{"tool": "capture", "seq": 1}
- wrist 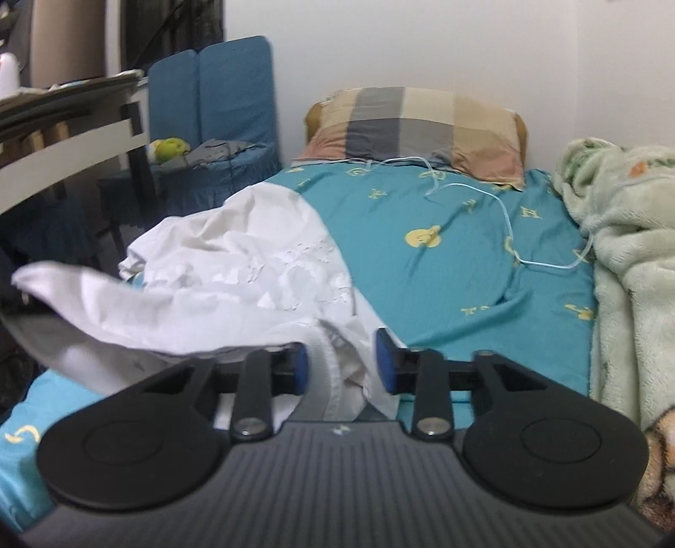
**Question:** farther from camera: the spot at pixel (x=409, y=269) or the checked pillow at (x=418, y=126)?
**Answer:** checked pillow at (x=418, y=126)

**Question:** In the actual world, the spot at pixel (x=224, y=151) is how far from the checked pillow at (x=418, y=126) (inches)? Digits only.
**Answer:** 26

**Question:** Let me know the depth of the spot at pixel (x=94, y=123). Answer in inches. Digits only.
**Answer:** 23

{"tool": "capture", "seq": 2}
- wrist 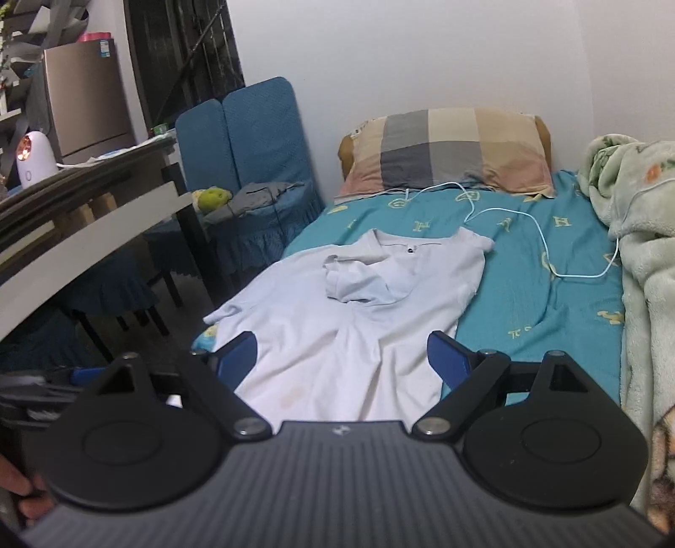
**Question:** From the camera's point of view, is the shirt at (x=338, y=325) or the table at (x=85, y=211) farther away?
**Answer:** table

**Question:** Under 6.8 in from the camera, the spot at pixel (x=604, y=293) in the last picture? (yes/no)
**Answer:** No.

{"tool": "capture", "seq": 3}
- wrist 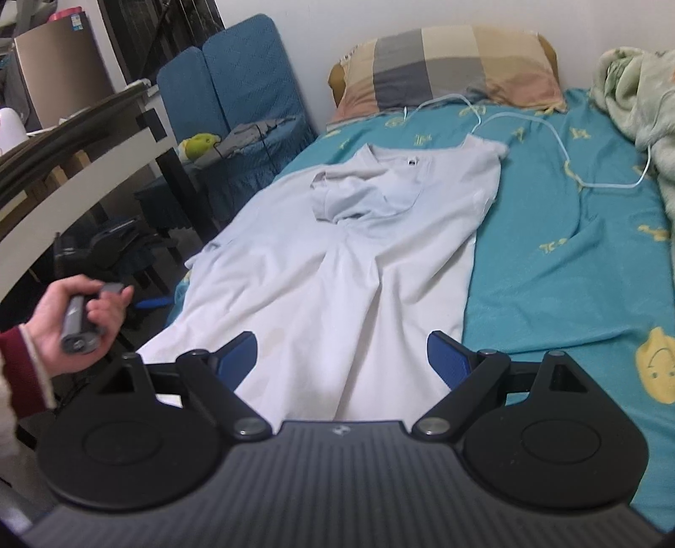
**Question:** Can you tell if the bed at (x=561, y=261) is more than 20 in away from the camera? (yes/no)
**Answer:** No.

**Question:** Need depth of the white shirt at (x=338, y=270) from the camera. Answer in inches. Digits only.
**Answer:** 12

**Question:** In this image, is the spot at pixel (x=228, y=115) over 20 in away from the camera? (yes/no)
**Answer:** Yes.

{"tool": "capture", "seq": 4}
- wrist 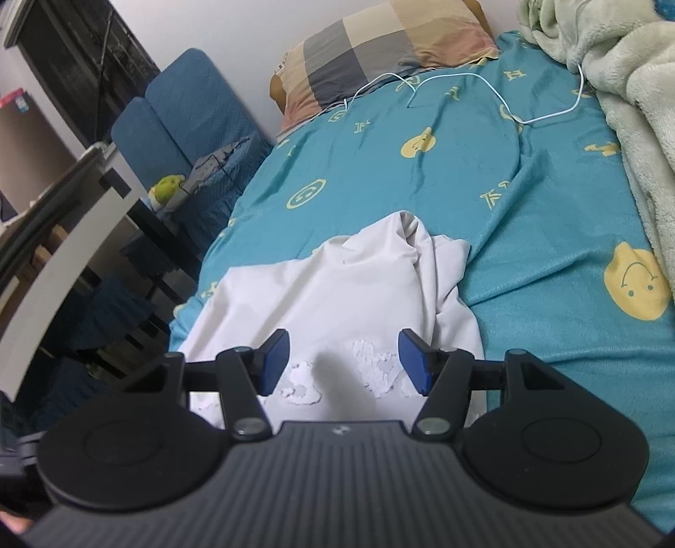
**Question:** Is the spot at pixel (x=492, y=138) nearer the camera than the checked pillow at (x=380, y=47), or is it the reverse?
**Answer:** spot at pixel (x=492, y=138)

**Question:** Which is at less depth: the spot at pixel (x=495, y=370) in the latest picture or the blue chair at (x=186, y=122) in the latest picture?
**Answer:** spot at pixel (x=495, y=370) in the latest picture

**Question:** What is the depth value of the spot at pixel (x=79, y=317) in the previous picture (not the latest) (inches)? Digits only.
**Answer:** 10

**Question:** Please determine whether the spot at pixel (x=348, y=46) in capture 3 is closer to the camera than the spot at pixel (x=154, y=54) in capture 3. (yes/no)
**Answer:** Yes.

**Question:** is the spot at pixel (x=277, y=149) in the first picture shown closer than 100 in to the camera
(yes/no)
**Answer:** Yes.

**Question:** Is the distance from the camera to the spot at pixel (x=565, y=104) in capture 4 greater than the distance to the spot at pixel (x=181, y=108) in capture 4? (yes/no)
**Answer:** No.

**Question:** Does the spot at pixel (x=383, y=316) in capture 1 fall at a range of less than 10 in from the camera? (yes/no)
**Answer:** No.

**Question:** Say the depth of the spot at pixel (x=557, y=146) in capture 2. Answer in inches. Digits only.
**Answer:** 40

